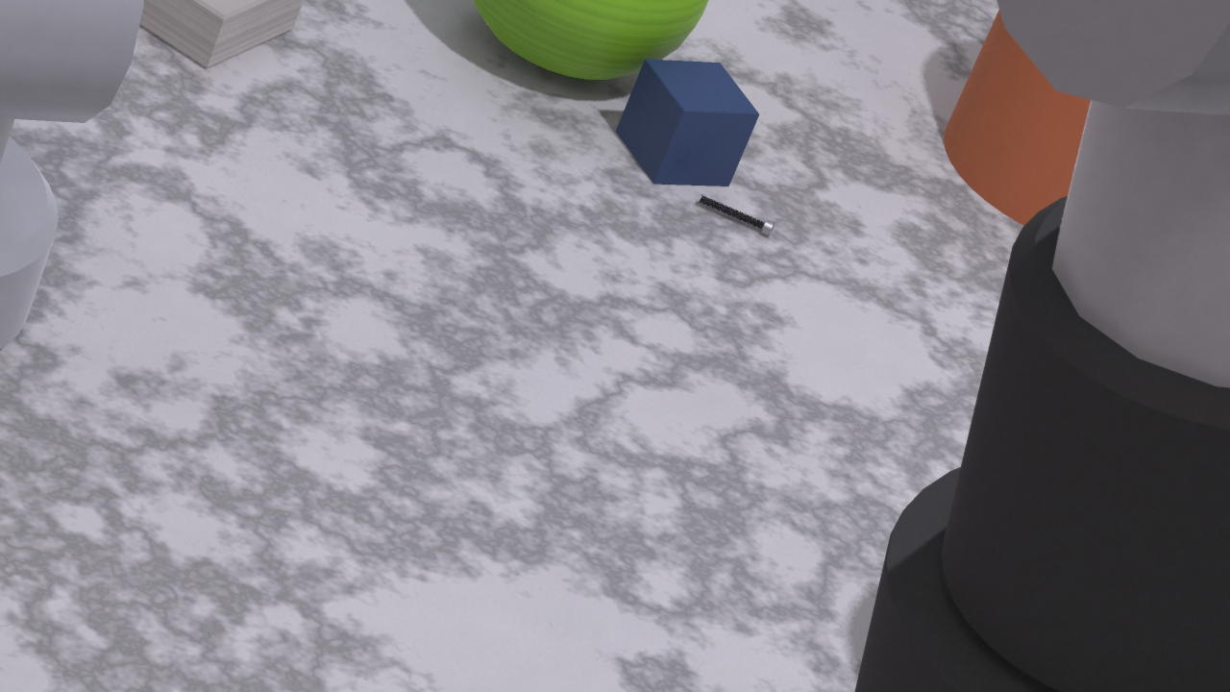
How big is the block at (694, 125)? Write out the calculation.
Actual size ≈ 3.8 cm
Edge pixels: (628, 99), (745, 146)
Apparent size = √((745 − 628)² + (146 − 99)²) = 126 px
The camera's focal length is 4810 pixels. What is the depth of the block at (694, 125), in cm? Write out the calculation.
Depth = focal length × actual size ÷ apparent size = 4810 × 3.8 ÷ 126 = 145.1 cm
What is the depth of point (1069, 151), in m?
1.469
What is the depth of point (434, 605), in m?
1.213
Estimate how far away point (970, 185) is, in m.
1.493
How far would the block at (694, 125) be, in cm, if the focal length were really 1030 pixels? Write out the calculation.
Depth = focal length × actual size ÷ apparent size = 1030 × 3.8 ÷ 126 = 31.1 cm
